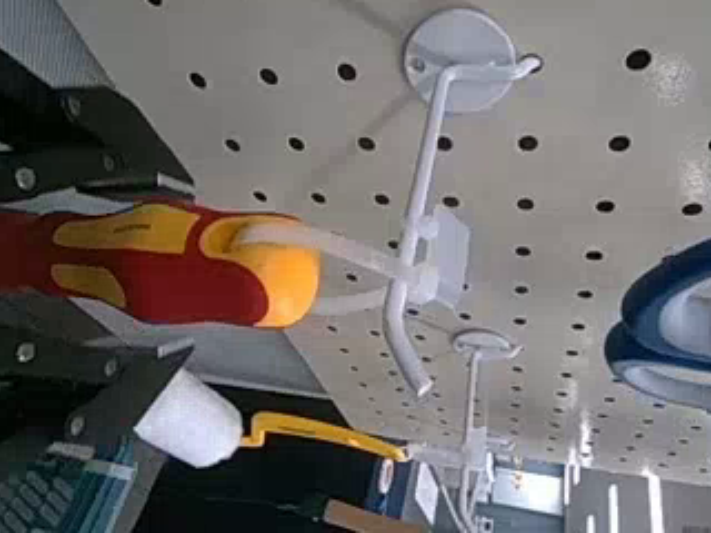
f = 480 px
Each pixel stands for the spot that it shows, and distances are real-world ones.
A straight line from the point at (454, 358) to the point at (692, 61) would be 21.3 centimeters long.
A straight line from the point at (445, 223) to the point at (376, 238) would be 10.8 centimeters long.
A straight line from the point at (83, 269) to the point at (707, 34) would be 16.7 centimeters long.
The estimated depth of the point at (707, 34) from the camera is 11.7 centimeters.
From the lens, the point at (376, 238) is about 22.3 centimeters away.
In camera coordinates, the point at (83, 269) has a depth of 12.0 centimeters.
